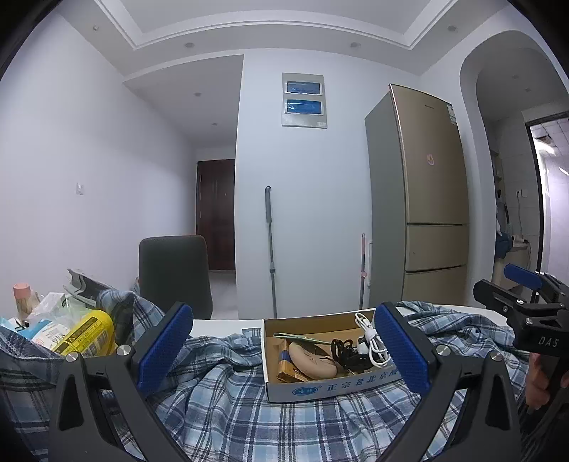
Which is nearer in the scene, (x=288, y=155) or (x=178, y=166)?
(x=288, y=155)

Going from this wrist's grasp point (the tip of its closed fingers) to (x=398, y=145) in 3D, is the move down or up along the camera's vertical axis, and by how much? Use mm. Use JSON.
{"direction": "up", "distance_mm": 544}

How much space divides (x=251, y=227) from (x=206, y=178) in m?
3.05

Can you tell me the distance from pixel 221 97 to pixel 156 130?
3.156ft

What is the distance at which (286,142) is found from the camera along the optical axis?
4.619ft

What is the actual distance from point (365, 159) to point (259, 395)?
1.56m

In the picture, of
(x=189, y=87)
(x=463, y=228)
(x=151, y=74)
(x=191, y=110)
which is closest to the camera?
(x=463, y=228)

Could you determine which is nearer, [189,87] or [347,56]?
[347,56]

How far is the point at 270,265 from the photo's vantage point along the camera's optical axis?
1458 millimetres

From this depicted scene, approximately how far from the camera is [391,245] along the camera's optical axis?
3.857 ft

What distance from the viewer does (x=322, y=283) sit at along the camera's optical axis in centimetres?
148.6

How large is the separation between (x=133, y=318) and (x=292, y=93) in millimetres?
1676

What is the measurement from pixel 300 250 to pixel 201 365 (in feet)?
4.05

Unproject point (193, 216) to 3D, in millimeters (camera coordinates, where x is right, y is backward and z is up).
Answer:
(-1735, -3905, 450)

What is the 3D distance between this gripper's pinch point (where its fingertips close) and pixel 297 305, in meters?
1.42

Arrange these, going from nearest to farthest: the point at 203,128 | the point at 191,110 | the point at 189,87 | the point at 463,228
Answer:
the point at 463,228 → the point at 189,87 → the point at 191,110 → the point at 203,128

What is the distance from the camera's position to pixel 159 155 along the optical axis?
95.72 inches

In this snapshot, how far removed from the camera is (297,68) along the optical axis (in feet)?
4.44

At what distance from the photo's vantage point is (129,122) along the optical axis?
1.62 meters

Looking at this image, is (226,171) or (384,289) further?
(226,171)

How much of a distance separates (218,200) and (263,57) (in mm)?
2973

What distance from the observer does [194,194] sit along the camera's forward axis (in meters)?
3.96

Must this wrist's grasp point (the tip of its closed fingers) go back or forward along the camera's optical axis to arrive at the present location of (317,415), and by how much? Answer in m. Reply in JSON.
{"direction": "forward", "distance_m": 0.068}

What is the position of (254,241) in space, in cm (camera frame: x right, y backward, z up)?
(-19.6, -144.5, -1.3)

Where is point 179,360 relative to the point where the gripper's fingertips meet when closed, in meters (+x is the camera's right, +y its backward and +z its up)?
(-0.137, -0.099, -0.122)

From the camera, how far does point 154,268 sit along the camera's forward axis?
88.9cm

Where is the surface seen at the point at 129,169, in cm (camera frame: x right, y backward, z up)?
(-163.6, -180.6, 74.8)
